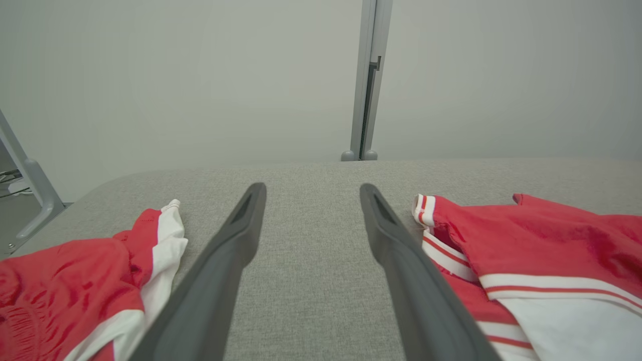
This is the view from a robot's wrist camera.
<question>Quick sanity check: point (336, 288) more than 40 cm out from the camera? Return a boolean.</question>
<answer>False</answer>
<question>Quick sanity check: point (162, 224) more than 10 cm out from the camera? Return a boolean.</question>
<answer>True</answer>
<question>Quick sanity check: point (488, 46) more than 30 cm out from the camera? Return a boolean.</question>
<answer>True</answer>
